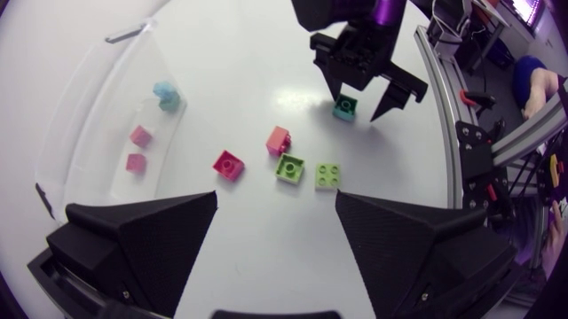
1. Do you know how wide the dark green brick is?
About 1.3 in.
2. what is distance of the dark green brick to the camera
About 11.5 in.
